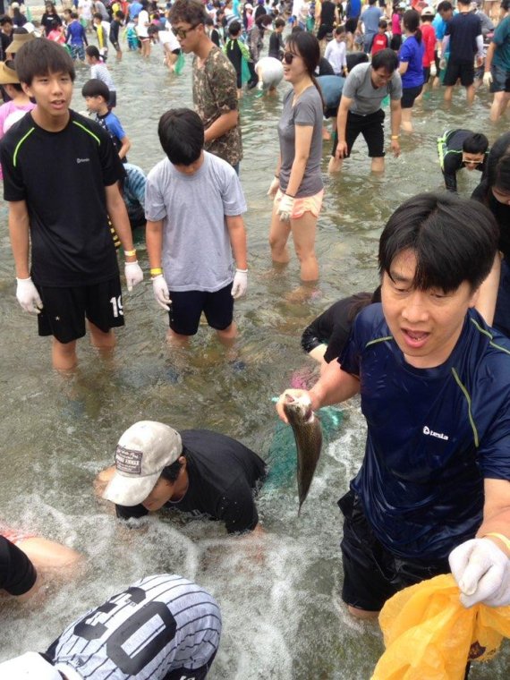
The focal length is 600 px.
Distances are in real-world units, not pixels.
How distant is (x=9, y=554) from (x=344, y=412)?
2.42 m

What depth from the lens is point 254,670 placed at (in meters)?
2.81

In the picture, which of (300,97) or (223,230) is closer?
(223,230)

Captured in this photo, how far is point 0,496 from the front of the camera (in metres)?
3.67

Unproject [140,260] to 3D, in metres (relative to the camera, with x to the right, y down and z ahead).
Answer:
(-1.25, -0.87, 6.57)

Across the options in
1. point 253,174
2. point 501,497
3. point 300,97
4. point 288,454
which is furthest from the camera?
point 253,174

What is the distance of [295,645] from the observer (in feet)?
9.45

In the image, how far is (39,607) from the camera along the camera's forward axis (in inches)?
121

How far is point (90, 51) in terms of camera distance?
1139 centimetres

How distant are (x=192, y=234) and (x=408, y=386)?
2495 millimetres

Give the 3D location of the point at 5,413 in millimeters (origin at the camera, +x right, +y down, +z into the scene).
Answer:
(-1794, 531, 4328)

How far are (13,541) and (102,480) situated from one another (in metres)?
0.62

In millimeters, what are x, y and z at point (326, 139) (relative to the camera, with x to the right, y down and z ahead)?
(1239, -3498, 10469)

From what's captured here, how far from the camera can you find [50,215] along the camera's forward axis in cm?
372

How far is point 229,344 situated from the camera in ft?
15.6

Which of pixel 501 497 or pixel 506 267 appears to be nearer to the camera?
pixel 501 497

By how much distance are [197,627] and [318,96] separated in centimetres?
406

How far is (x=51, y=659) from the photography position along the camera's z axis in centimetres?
194

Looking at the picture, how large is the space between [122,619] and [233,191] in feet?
9.12

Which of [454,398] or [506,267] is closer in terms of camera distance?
[454,398]

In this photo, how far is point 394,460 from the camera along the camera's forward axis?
6.61 ft

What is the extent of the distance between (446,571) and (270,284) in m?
3.99

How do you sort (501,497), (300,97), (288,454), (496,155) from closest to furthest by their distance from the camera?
(501,497) → (496,155) → (288,454) → (300,97)
